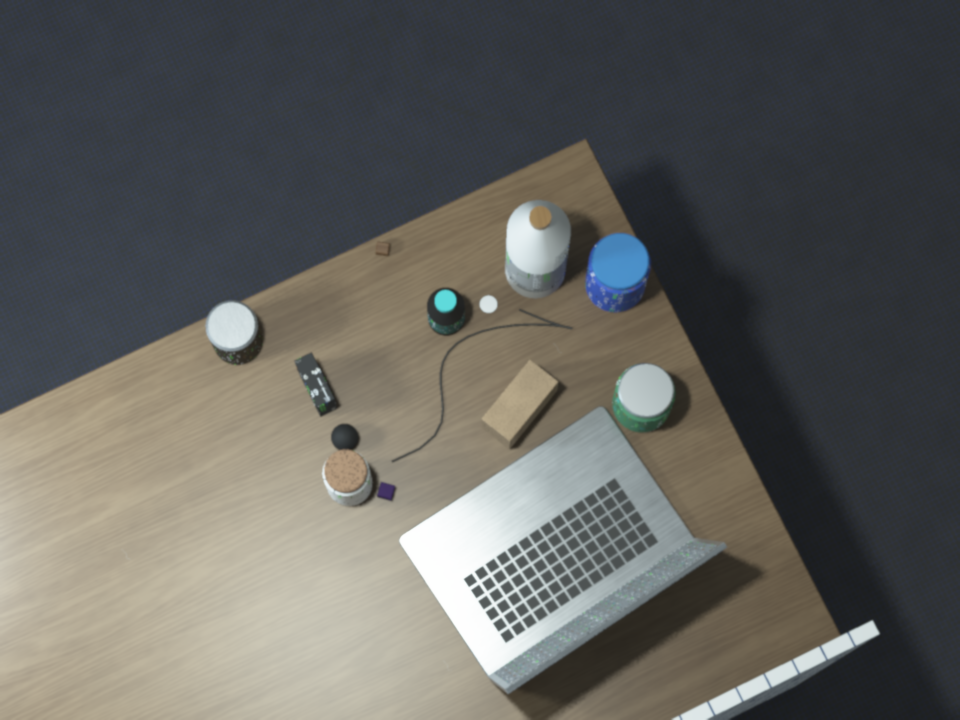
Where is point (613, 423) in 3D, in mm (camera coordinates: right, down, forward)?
(193, 92, 3825)

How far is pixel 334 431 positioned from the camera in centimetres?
380.2

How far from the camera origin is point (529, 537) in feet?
12.444

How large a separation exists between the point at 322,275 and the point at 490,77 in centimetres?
94.7

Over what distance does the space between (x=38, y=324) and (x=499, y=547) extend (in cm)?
120.1

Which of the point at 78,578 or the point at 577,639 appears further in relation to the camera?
the point at 78,578

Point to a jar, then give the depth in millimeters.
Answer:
(617, 272), 3727 millimeters

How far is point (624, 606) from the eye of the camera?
3576 millimetres

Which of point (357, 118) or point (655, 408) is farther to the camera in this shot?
point (357, 118)

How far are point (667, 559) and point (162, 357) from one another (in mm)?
790

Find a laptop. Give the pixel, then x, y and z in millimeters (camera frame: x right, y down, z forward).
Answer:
(553, 549), at (105, 272, 3789)

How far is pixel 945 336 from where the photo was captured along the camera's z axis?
181.90 inches

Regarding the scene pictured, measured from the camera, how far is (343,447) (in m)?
3.799

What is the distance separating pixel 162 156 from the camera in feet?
15.361

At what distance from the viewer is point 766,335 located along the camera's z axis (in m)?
4.620

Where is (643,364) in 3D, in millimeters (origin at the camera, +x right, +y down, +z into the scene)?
(231, 6, 3737)

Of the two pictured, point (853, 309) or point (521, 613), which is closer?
point (521, 613)

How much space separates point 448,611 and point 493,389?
0.331 m

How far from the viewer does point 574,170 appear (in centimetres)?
391.1
